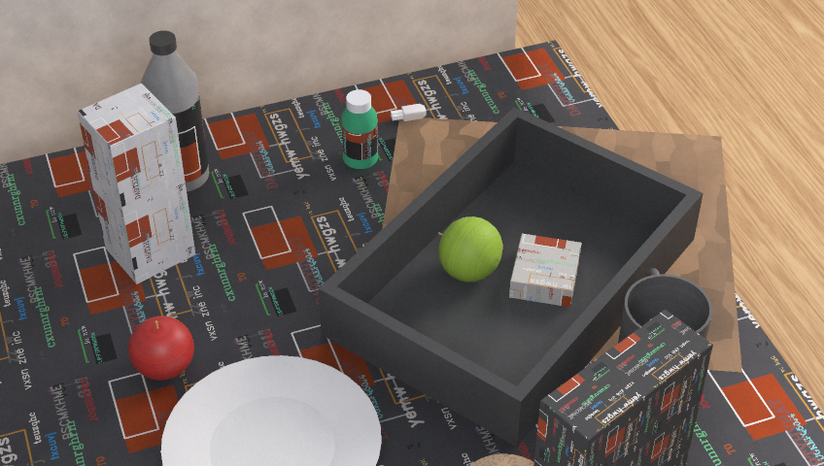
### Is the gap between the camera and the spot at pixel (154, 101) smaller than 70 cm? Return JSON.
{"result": false}

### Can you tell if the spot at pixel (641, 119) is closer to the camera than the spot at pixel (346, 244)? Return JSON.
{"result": false}

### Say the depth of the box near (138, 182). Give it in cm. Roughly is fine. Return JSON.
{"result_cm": 156}

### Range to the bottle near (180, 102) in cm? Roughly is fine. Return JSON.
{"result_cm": 167}

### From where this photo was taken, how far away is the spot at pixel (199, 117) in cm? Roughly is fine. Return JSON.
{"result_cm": 171}

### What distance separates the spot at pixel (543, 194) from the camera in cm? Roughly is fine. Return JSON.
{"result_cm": 176}

